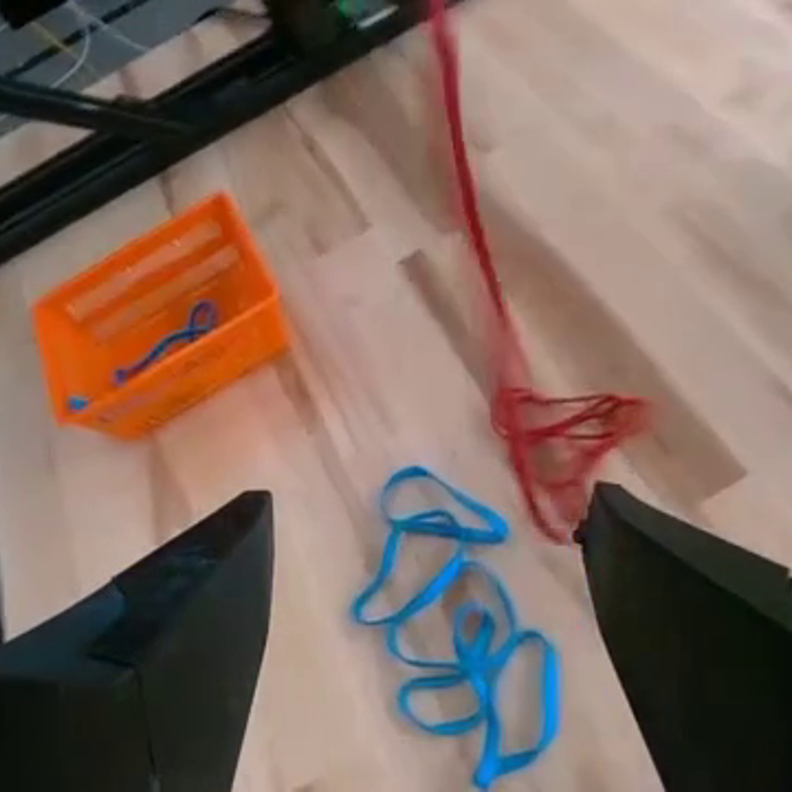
1. Sideways move to line up with the orange basket at (159,320), please. Reply in plain English.
Maybe 6.3 inches left.
2. What is the projected distance from the fingertips to the orange basket at (159,320) along the approach direction? Reply in plain English.
Approx. 15.5 inches.
